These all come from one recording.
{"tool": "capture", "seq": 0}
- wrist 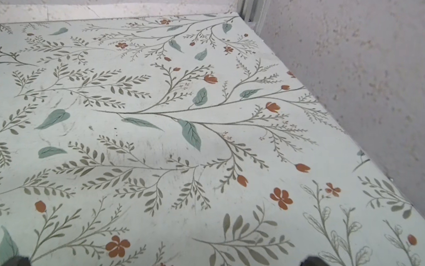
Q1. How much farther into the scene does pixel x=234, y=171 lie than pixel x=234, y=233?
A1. 4cm

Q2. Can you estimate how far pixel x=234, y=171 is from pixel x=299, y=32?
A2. 27cm

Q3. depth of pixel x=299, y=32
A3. 43cm

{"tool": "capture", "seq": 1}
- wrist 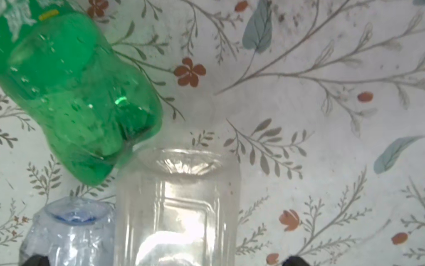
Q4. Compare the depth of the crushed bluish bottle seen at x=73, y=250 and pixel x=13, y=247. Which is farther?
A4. pixel x=13, y=247

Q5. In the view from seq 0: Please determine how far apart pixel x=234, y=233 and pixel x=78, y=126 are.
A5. 16cm

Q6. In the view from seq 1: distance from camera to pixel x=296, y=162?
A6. 18cm

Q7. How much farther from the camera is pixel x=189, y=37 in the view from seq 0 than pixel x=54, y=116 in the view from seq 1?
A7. 26cm

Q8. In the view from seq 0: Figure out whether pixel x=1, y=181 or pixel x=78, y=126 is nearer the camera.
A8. pixel x=1, y=181

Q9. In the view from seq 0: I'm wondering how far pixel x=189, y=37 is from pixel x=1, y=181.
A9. 28cm

